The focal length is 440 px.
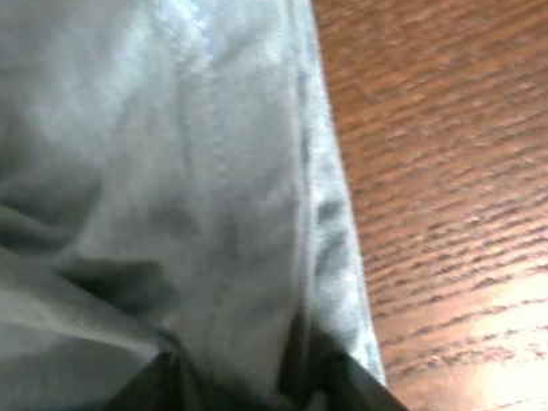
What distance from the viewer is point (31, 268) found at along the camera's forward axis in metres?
0.089

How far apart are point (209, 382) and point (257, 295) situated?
2.1 centimetres

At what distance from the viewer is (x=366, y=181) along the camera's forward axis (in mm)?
90

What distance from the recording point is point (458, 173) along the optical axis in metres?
0.089

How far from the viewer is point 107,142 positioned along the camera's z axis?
0.085 m

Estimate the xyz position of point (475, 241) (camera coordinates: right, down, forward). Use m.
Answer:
(0.041, 0.007, 0.090)

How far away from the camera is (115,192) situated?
8.6 centimetres

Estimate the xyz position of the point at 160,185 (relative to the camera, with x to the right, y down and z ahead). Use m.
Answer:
(-0.023, -0.004, 0.086)

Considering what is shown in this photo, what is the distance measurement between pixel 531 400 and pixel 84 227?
10.2 centimetres

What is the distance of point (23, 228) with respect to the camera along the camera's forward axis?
89mm

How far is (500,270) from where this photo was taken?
0.300ft

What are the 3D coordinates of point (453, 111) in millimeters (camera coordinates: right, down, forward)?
(35, -18, 87)

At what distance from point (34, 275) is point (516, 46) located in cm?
10.6

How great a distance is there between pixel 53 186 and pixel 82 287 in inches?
0.86

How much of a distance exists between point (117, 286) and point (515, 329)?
0.084 meters

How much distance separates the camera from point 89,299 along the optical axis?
0.292 ft

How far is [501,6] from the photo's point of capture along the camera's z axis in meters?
0.084

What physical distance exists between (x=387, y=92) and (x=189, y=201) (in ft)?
0.145
